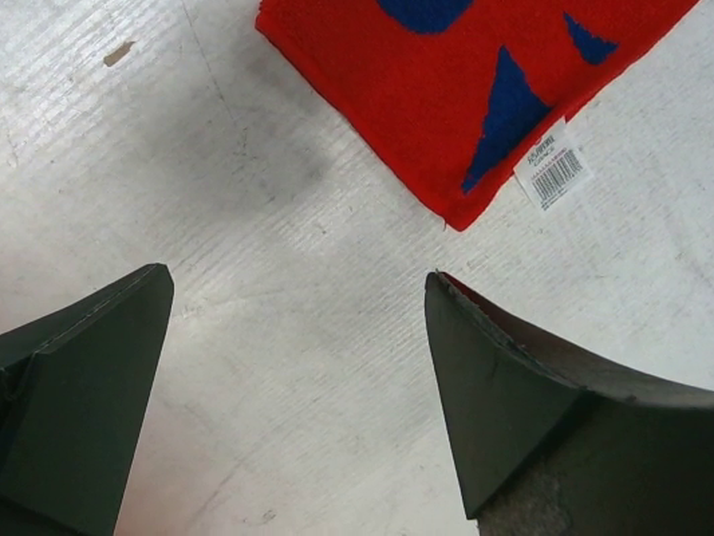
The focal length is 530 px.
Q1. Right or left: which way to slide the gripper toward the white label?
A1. The side of the gripper that the white label is on is the right.

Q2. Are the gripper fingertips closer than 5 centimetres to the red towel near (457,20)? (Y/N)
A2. N

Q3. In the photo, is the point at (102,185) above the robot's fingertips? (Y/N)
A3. Y.

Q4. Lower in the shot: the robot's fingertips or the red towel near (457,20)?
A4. In the shot, the robot's fingertips appear lower than the red towel near (457,20).

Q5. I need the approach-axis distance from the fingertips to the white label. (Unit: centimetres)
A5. To be level with the white label, the gripper must still advance 8.5 centimetres.

